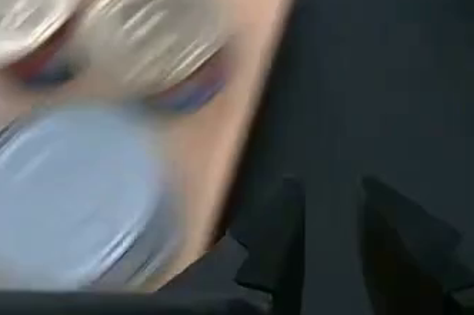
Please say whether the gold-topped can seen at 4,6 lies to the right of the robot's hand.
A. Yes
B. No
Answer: B. No
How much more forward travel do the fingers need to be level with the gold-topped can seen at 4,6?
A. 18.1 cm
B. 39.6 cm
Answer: A. 18.1 cm
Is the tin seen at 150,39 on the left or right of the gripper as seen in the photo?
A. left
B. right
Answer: A. left
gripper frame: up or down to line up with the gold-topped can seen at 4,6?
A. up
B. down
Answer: A. up
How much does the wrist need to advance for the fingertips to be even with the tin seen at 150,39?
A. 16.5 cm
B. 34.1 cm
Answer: A. 16.5 cm
